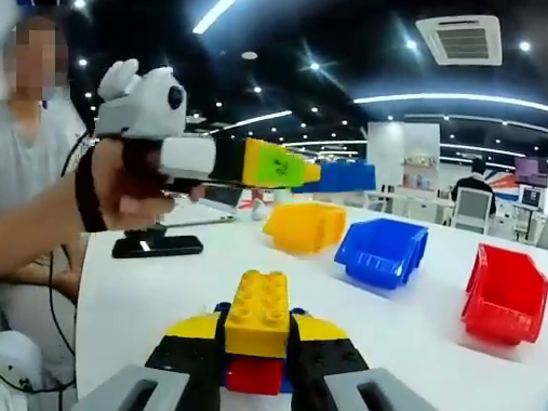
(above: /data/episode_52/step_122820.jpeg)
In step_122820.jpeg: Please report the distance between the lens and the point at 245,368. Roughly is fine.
4 inches or so.
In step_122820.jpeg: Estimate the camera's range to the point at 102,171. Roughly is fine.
6 inches from the camera.
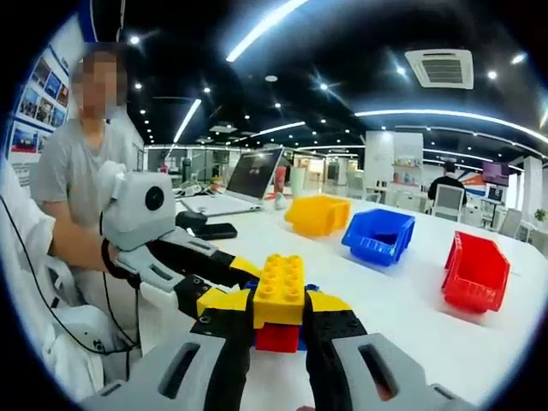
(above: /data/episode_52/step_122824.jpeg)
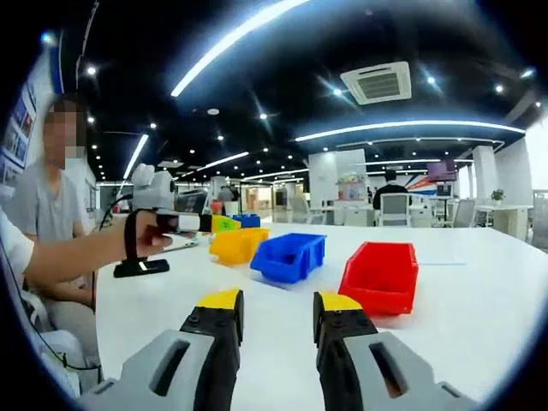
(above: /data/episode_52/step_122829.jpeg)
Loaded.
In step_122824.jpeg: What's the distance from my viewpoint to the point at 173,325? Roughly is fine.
5 inches from the camera.
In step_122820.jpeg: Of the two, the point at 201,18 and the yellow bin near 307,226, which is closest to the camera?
That would be the yellow bin near 307,226.
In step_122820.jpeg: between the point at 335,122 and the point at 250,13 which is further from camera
The point at 335,122, I'd say.
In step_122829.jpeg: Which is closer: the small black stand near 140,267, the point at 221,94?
Looks like the small black stand near 140,267.
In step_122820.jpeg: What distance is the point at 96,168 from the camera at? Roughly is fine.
It's 5 inches away.
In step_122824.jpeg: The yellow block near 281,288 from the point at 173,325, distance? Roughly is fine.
It's about 5 inches.
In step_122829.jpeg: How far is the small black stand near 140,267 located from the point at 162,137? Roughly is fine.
Around 176 inches.
